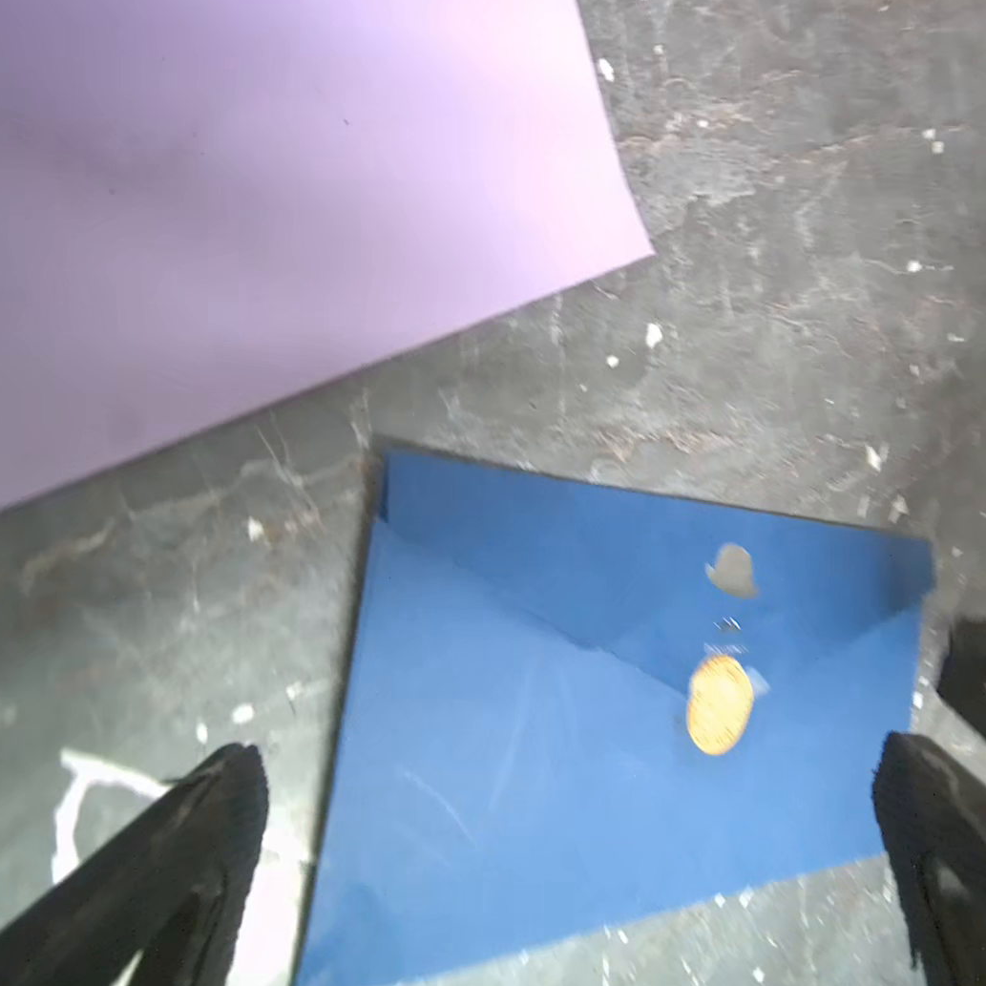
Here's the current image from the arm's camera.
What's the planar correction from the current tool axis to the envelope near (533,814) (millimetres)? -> 10 millimetres to the left, then 67 millimetres down
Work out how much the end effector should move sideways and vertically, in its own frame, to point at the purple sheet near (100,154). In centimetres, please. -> 8.5 centimetres to the left, then 7.6 centimetres up
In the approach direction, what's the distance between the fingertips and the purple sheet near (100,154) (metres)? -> 0.061 metres
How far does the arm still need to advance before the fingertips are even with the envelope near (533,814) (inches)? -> 1.6 inches
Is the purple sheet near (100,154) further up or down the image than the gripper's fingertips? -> up
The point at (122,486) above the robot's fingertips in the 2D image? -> yes
